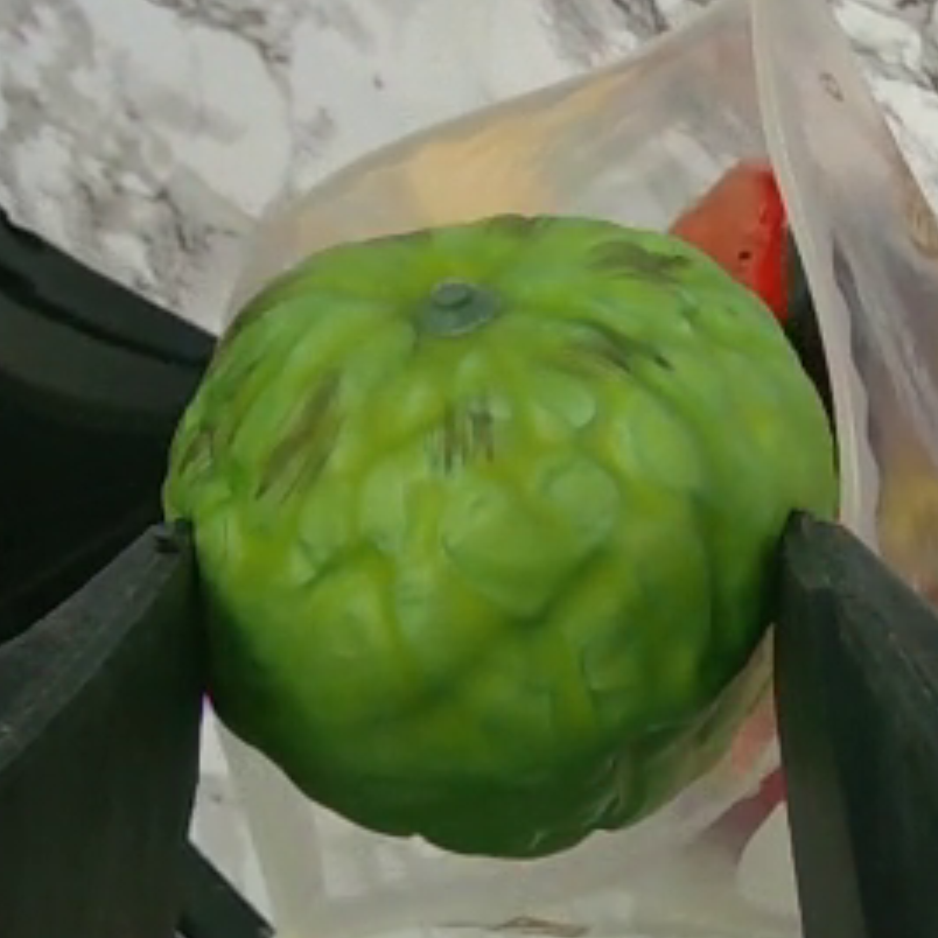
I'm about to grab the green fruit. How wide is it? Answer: 6.4 cm
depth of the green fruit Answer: 12.6 cm
